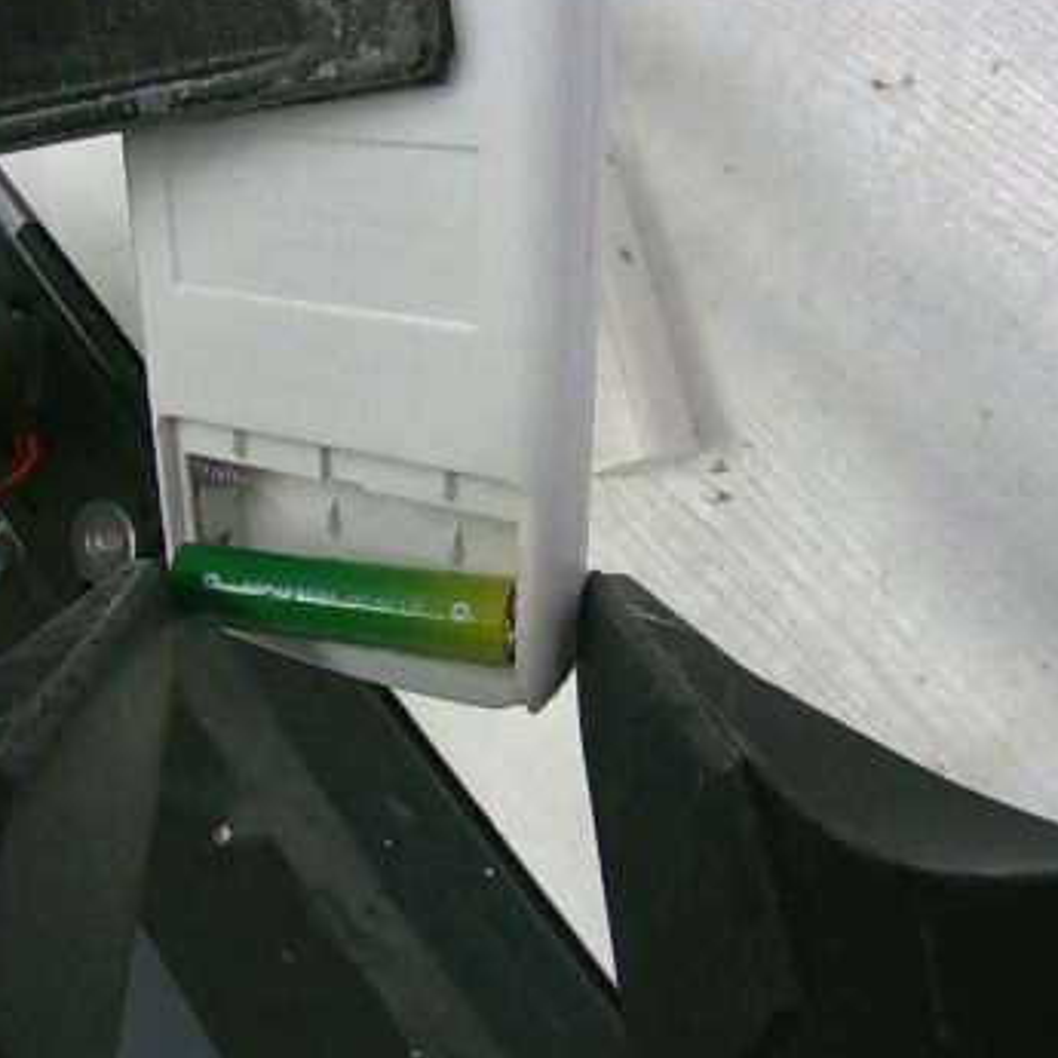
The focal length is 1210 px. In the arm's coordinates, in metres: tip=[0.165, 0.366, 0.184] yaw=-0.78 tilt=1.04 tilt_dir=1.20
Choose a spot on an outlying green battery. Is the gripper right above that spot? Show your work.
Outlying green battery: pixel (427, 614)
Where the gripper would land: (374, 595)
Error right in the image ≈ 0.012 m
Error up in the image ≈ -0.001 m
Image right, in the arm's axes = (cos(yaw), sin(yaw)) = (cos(-0.78), sin(-0.78)) = (0.711, -0.703)
Image up, in the arm's axes = (-sin(yaw), cos(yaw)) = (0.703, 0.711)
Move = error right × image right + error up × image up = 0.012 × (0.711, -0.703) + (-0.001) × (0.703, 0.711) = (0.008, -0.009) m
New position = tip + move = (0.165, 0.366) + (0.008, -0.009) = (0.173, 0.357) m
Distance to move = √(0.008² + (-0.009)²) = 0.012 m
Lined up (within 0.02 m)? 0.012 < 0.02, so yes
